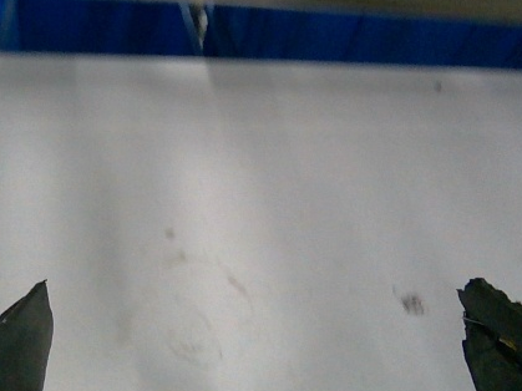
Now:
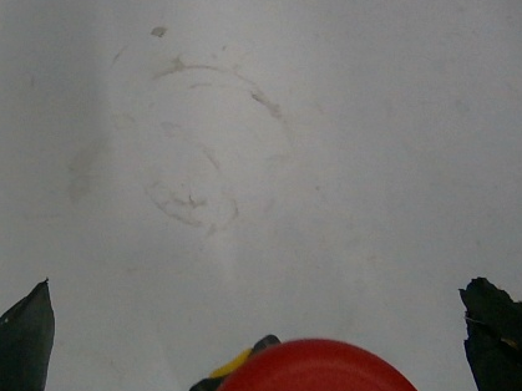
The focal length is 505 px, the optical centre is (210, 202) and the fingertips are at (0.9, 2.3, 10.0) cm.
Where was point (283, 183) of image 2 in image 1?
[248, 336]
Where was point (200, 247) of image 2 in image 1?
[199, 376]
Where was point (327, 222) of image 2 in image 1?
[276, 362]
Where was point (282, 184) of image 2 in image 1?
[248, 337]
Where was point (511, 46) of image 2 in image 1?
[379, 255]
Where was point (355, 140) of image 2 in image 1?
[291, 310]
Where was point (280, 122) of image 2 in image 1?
[246, 297]
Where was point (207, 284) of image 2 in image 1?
out of view
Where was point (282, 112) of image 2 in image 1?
[246, 291]
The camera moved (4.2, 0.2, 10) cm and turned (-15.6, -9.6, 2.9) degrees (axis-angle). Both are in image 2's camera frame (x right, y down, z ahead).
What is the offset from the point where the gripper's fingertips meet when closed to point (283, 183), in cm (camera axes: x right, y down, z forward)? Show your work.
Same point in image 1: (248, 336)
Lens distortion: small
Corrected for the turn = (248, 336) rotated by (15.6, 9.6, -2.9) degrees = (336, 193)
Parallax in x = 336 - 283 = 53 px
Pixels from centre = 336 - 210 = 126 px
Depth = (focal length · move right - pixels from centre · move ahead) / parallax = (505 · 4.2 - 126 · 10) / 53 = (2121 - 1260) / 53 = 861 / 53 = 16.2 cm
Right of the camera = (x - centre x) · depth / focal length = (283 - 210) · 16.2 / 505 = 2.3 cm
Down from the camera = (y - centre y) · depth / focal length = (183 - 202) · 16.2 / 505 = -0.6 cm
From the fingertips = (right, down, depth) - fingertips = (2.3, -0.6, 16.2) - (0.9, 2.3, 10.0) = (1.4, -2.9, 6.2) cm
Would closing now pinch that exact spot? no
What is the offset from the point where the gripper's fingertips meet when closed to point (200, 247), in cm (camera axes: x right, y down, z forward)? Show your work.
Same point in image 1: (199, 376)
Lens distortion: small
Corrected for the turn = (199, 376) rotated by (15.6, 9.6, -2.9) degrees = (288, 231)
Parallax in x = 288 - 200 = 88 px
Pixels from centre = 288 - 210 = 78 px
Depth = (focal length · move right - pixels from centre · move ahead) / parallax = (505 · 4.2 - 78 · 10) / 88 = (2121 - 780) / 88 = 1341 / 88 = 15.2 cm
Right of the camera = (x - centre x) · depth / focal length = (200 - 210) · 15.2 / 505 = -0.3 cm
Down from the camera = (y - centre y) · depth / focal length = (247 - 202) · 15.2 / 505 = 1.4 cm
From the fingertips = (right, down, depth) - fingertips = (-0.3, 1.4, 15.2) - (0.9, 2.3, 10.0) = (-1.2, -0.9, 5.2) cm
Would closing now pinch that exact spot? no
